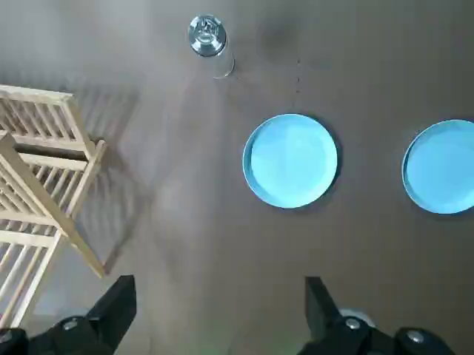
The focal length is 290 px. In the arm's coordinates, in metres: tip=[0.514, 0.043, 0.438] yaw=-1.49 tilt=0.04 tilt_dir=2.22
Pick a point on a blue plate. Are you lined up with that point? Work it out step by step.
Blue plate: pixel (290, 151)
Spot straight below the gripper: (241, 176)
Gap right in the image ~ 0.098 m
Gap up in the image ~ 0.048 m
Image right, in the arm's axes = (cos(yaw), sin(yaw)) = (cos(-1.49), sin(-1.49)) = (0.081, -0.997)
Image up, in the arm's axes = (-sin(yaw), cos(yaw)) = (0.997, 0.081)
Move = gap right * image right + gap up * image up = 0.098 * (0.081, -0.997) + 0.048 * (0.997, 0.081) = (0.056, -0.094) m
New position = tip + move = (0.514, 0.043) + (0.056, -0.094) = (0.570, -0.051) m
Distance to move = sqrt(0.056**2 + (-0.094)**2) = 0.109 m
Lined up (within 0.02 m)? 0.109 >= 0.02, so no
